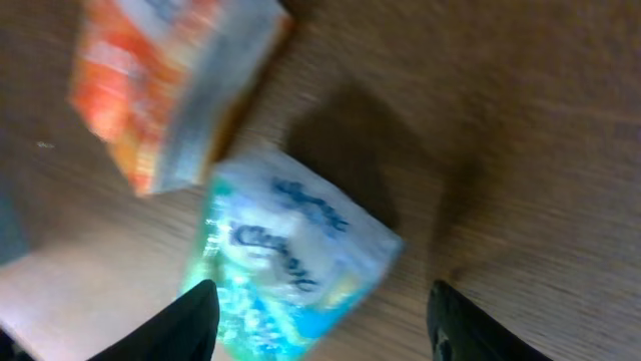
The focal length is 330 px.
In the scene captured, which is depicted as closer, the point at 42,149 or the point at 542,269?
the point at 542,269

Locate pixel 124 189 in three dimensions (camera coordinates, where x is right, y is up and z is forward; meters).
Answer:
(-0.101, -0.005, 0.169)

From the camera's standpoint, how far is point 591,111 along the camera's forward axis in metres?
0.066

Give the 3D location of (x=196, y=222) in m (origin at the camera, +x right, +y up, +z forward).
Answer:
(-0.055, -0.019, 0.148)

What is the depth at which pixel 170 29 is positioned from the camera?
79 millimetres

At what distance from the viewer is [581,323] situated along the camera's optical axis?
0.268ft

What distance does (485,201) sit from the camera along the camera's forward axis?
83mm

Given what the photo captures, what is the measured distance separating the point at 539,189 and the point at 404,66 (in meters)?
0.043

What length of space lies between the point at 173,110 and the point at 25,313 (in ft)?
1.548

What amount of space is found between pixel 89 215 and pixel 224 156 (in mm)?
136

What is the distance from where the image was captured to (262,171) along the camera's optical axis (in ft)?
0.289

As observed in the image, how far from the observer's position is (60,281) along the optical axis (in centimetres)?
28.0

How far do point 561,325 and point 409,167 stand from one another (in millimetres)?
57

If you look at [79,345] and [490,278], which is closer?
[490,278]

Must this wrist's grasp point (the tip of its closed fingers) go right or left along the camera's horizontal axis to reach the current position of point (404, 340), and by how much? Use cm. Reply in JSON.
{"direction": "right", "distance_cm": 3.0}

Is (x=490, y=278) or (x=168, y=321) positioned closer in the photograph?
(x=168, y=321)

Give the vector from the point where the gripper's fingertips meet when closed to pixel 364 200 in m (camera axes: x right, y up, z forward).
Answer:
(0.014, 0.029, 0.005)

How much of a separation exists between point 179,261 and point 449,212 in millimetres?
137

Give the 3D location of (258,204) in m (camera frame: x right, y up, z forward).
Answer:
(-0.015, -0.006, 0.082)

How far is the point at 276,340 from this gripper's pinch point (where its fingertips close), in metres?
0.020

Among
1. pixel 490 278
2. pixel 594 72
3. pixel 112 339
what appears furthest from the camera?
pixel 112 339

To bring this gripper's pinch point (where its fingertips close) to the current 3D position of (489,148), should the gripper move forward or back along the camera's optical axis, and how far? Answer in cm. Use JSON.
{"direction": "back", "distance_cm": 1.7}

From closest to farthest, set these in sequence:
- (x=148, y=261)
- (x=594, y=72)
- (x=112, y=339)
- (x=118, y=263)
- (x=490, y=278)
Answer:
(x=594, y=72)
(x=490, y=278)
(x=148, y=261)
(x=118, y=263)
(x=112, y=339)

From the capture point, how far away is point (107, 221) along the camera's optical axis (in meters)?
0.193

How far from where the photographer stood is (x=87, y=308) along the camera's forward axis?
26.9 cm

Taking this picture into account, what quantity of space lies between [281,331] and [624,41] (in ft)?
0.344

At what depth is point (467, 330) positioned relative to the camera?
69 mm
